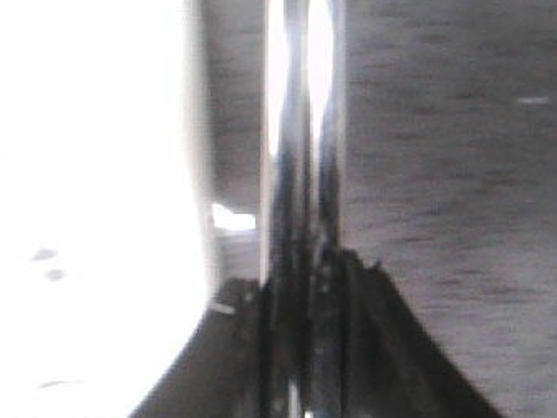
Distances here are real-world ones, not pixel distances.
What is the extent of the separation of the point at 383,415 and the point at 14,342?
0.484 ft

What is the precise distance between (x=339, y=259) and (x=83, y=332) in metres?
0.12

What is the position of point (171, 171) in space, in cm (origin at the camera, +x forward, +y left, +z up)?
(20.1, 2.6, 0.9)

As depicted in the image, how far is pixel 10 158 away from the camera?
0.20 meters

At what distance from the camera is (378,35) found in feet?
0.64

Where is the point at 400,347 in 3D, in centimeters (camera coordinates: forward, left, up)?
(9.3, -1.4, -1.5)

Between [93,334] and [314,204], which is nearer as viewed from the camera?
[314,204]

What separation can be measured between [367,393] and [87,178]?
0.406ft

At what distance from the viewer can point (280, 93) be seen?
0.10 meters

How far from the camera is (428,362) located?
90mm

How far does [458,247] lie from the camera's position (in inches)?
8.17

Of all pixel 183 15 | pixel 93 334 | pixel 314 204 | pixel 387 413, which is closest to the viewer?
pixel 387 413

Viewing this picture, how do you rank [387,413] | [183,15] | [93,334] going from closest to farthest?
[387,413]
[183,15]
[93,334]

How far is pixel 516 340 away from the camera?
0.21 meters

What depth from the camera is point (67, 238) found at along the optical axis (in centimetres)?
20.6

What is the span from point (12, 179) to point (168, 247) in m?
0.04

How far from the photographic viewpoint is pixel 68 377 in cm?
21.4

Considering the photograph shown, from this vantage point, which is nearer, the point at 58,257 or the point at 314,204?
the point at 314,204

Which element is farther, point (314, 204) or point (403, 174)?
point (403, 174)

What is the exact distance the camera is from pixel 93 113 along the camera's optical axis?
0.650ft

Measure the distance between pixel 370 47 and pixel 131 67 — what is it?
5.8 cm

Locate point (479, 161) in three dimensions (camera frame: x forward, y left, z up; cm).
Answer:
(20.2, -5.0, 1.2)

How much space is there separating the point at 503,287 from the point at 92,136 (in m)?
0.11
